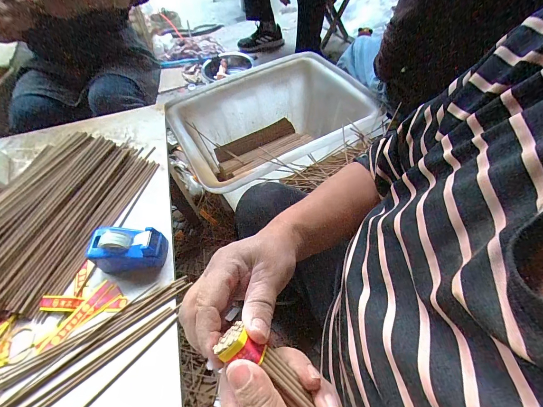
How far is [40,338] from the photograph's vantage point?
384mm

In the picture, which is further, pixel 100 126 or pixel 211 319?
pixel 100 126

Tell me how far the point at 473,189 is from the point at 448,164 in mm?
36

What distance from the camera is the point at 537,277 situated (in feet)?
0.43

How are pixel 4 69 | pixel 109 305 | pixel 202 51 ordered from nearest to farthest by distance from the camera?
1. pixel 109 305
2. pixel 4 69
3. pixel 202 51

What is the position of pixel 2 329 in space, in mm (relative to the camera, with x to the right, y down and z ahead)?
(-380, 178, 394)

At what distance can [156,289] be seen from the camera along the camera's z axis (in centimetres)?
40.9

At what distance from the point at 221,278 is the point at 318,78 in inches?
38.39

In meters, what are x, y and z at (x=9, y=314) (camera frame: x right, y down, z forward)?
(-0.371, 0.157, 0.395)

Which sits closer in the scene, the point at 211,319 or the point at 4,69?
the point at 211,319

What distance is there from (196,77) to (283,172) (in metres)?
1.11

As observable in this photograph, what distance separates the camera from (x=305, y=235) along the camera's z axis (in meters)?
0.27

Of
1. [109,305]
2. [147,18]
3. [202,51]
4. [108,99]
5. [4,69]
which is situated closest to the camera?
[109,305]

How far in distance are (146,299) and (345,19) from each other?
1738 millimetres

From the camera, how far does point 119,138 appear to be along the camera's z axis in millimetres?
634

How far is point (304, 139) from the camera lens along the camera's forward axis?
1.00 metres

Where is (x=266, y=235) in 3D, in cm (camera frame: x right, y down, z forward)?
(-0.4, 2.9, 24.6)

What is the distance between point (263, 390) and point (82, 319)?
358 millimetres

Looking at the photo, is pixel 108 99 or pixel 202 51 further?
pixel 202 51

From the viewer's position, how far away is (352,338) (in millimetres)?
208

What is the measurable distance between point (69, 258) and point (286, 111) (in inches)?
33.99

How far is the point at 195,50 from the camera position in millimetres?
1700

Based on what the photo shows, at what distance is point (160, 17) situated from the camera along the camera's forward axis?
2047 mm
